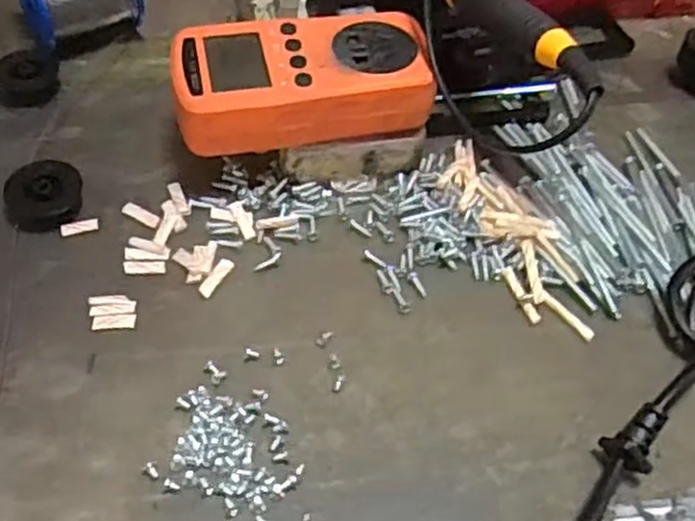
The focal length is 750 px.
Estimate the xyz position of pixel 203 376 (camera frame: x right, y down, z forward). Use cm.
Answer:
(-6.4, 5.1, 32.5)

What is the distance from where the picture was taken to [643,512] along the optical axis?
308mm

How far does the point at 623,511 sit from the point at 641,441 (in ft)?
0.094

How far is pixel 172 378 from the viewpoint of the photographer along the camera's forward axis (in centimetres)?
32.4

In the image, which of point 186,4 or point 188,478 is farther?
point 186,4

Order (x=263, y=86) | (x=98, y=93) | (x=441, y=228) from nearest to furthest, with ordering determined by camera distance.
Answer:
(x=263, y=86), (x=441, y=228), (x=98, y=93)

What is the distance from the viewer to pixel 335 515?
295 millimetres

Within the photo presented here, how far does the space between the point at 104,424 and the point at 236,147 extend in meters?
0.143

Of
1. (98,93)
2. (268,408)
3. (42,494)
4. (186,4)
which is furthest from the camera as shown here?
(186,4)

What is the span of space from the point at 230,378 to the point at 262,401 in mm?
18

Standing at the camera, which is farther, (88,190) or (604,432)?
(88,190)

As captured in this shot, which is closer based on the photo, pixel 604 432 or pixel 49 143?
pixel 604 432

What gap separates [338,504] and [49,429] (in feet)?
0.410

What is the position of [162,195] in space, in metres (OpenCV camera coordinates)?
(-0.097, -0.034, 0.388)

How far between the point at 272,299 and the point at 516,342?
115 mm

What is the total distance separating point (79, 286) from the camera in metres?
0.348

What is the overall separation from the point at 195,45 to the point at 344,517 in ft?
0.766

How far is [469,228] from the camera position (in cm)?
38.9

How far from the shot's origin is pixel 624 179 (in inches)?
16.55

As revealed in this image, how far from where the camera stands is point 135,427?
31.0 centimetres

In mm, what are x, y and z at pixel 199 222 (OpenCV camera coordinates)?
(-75, -19, 376)

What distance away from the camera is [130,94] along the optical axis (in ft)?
1.429

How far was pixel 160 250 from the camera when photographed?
1.198 feet
